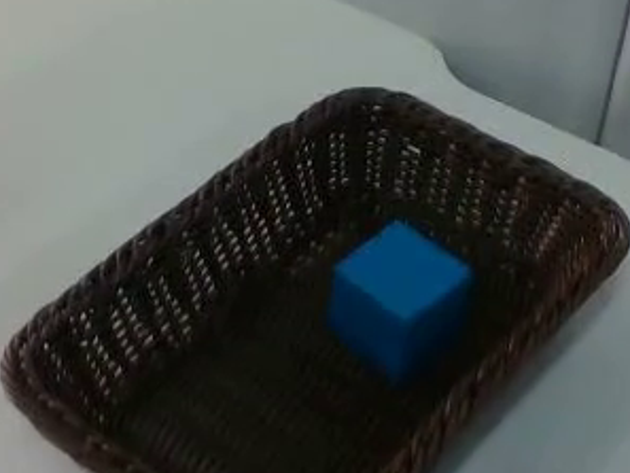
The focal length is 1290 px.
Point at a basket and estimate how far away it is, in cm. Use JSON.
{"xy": [189, 372], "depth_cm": 66.5}
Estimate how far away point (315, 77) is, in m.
0.870
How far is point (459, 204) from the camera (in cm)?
73.4
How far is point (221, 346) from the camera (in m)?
0.677
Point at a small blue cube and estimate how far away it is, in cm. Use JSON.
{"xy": [401, 291], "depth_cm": 63.4}
